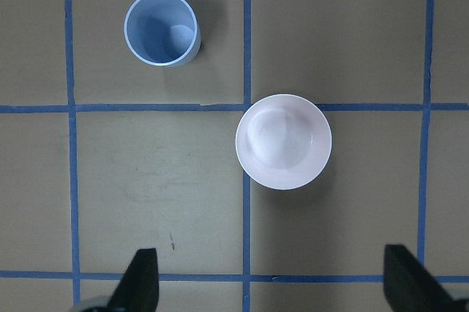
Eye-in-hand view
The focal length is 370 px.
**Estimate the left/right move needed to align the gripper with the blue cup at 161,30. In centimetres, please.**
11.7 cm left.

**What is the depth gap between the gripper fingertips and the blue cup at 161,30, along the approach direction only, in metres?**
I'd say 0.343 m.

